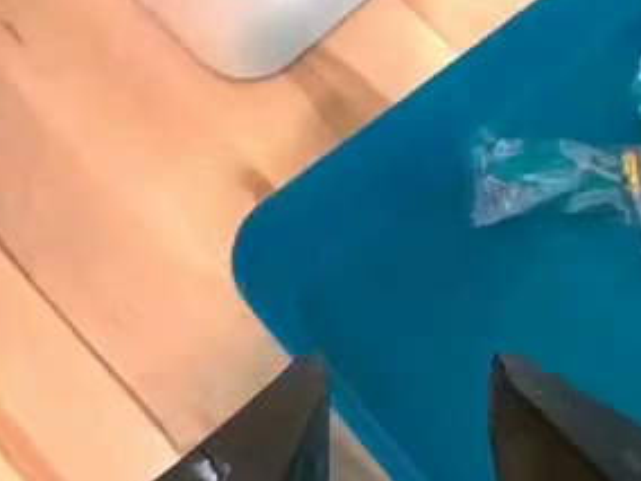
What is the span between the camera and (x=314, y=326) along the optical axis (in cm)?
25.8

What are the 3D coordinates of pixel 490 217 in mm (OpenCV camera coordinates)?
(61, -8, 262)

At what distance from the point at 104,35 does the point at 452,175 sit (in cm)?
14.3

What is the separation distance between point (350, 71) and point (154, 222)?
93mm

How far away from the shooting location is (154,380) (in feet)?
0.838

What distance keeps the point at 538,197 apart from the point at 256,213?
11.3cm

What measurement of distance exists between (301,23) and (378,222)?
74mm

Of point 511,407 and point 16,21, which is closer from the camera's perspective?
point 511,407

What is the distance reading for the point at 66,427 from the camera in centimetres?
25.2

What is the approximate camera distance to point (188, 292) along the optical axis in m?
0.263

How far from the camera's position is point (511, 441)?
0.095 meters

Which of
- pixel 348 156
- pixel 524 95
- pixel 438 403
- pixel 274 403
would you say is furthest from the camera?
pixel 524 95

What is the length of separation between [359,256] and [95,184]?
100 millimetres

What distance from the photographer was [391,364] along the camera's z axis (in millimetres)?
254

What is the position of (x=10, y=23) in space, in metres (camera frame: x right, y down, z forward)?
(-0.119, -0.083, 0.290)

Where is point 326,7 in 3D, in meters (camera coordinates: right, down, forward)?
(0.002, -0.082, 0.265)

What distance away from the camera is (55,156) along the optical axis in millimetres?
276

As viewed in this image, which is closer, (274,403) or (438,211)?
(274,403)

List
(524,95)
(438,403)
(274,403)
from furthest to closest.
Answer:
1. (524,95)
2. (438,403)
3. (274,403)

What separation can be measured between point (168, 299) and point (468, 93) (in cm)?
12.5

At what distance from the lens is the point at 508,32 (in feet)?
0.720

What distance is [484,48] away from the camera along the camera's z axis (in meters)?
0.215

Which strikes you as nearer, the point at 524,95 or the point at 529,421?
the point at 529,421
